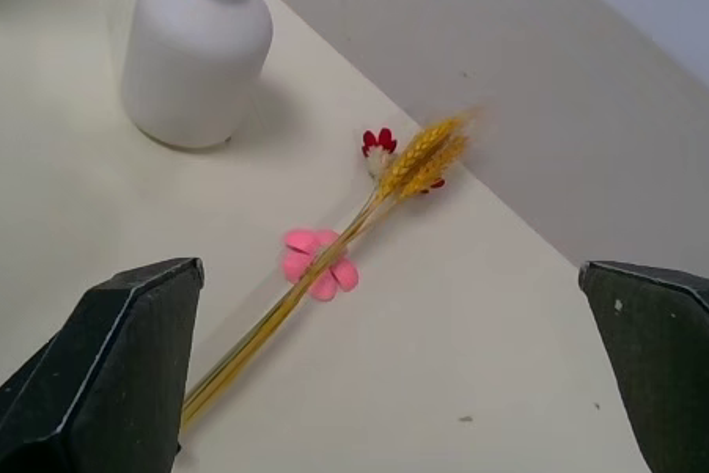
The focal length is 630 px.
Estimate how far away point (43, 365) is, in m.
0.065
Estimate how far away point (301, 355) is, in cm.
31.0
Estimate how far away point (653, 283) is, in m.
0.083
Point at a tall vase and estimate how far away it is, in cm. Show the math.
Pixel: (202, 29)
Edges: (128, 39), (261, 68)
Size in the image = sqrt((261 - 128)^2 + (68 - 39)^2) = 136 px
Real size ≈ 6.9 cm
Distance from the camera = focal length * real size / size in the image = 630 * 6.9 / 136 = 32.0 cm
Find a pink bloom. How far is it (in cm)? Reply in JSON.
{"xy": [304, 244], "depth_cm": 35.2}
